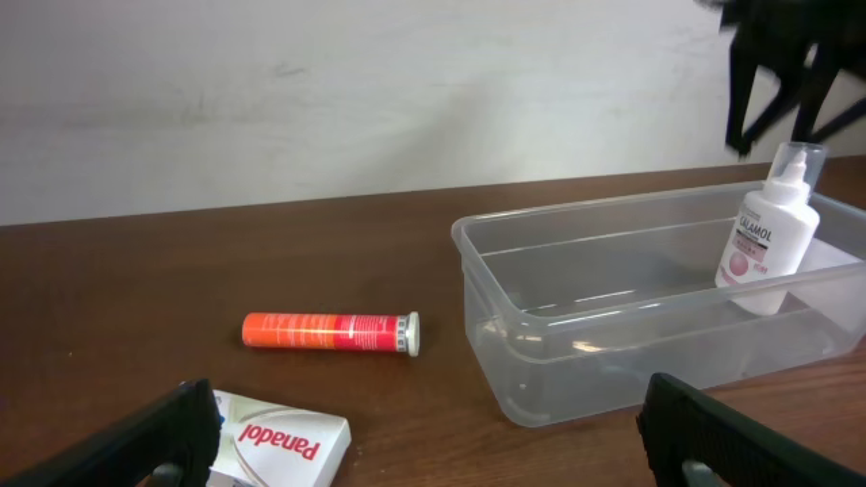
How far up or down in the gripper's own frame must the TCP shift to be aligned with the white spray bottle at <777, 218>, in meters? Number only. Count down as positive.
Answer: 0.057
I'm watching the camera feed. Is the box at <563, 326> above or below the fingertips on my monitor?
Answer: above
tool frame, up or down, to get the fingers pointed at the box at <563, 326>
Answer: down
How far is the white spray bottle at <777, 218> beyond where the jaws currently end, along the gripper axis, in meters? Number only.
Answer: 0.240
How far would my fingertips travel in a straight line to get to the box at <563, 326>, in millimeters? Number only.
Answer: 163
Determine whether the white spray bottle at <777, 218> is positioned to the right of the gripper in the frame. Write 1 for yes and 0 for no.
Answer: 1
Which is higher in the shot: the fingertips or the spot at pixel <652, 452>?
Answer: the fingertips
